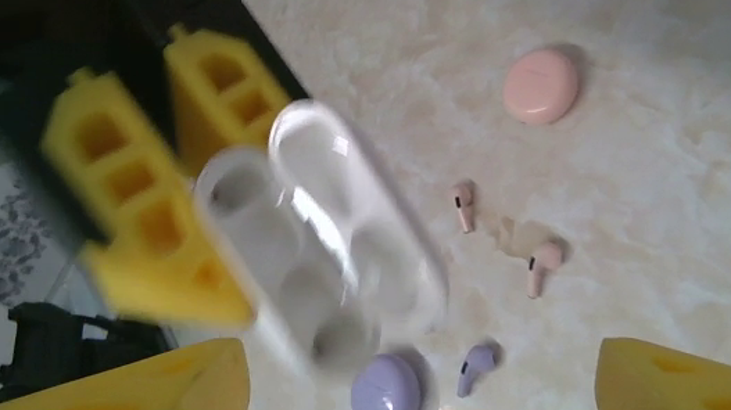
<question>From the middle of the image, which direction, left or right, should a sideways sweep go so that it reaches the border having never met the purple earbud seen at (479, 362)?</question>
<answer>Left.</answer>
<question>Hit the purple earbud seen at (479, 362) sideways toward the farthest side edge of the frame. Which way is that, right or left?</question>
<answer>Left.</answer>
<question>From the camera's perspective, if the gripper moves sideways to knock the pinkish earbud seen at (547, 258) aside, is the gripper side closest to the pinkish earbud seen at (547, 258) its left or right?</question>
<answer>Right.</answer>
